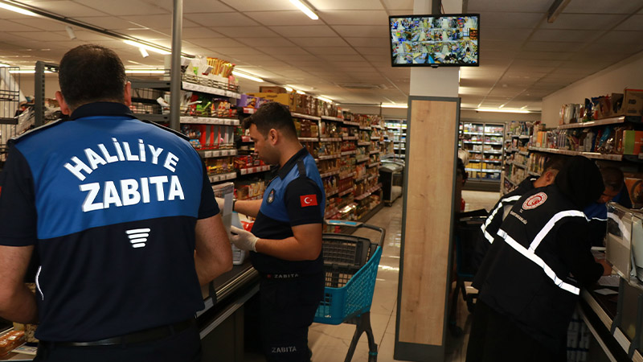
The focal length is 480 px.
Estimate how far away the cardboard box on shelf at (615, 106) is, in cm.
559.0
